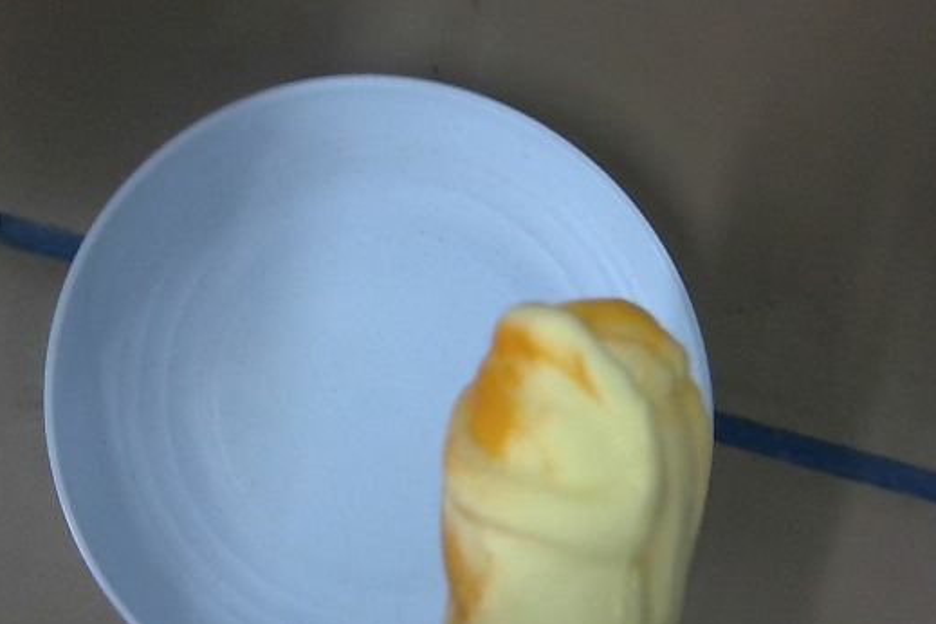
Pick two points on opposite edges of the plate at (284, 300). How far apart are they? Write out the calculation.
True size ≈ 19.6 cm
Opposite edges: (113, 601), (562, 139)
Apparent size = √((562 - 113)² + (601 - 139)²) = 644 px
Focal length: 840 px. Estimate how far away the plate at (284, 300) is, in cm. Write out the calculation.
Distance = focal length × true size / apparent size = 840 × 19.6 / 644 = 25.6 cm
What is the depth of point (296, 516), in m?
0.28
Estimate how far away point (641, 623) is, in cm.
14.8
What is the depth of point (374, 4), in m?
0.26
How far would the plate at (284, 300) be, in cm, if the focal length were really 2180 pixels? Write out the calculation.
Distance = focal length × true size / apparent size = 2180 × 19.6 / 644 = 66.3 cm
